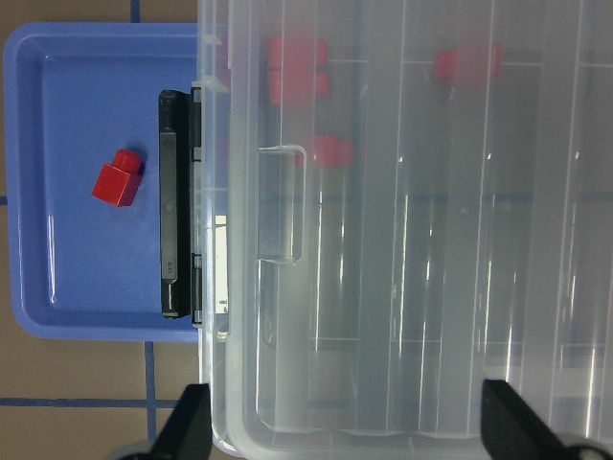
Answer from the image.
The gap from the gripper tips to the red block near column 118, row 182 is around 376 mm.
